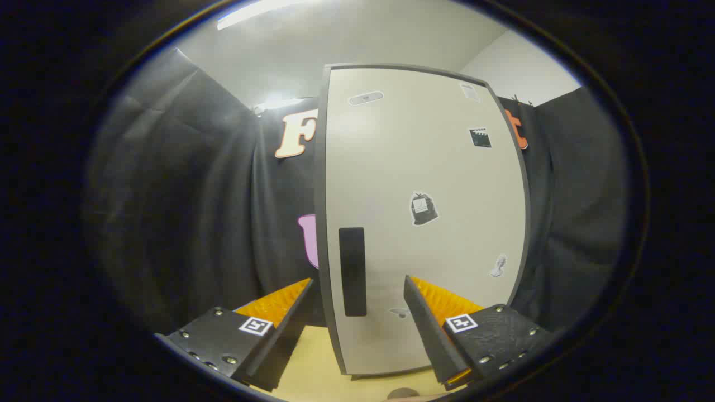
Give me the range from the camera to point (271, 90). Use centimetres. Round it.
about 106 cm
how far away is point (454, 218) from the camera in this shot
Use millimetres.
about 225 mm
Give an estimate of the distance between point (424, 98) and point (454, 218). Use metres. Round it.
about 0.23 m
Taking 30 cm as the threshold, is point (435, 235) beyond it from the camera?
no
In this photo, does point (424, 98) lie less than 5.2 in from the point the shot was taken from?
no
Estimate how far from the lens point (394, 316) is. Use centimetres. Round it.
about 22 cm
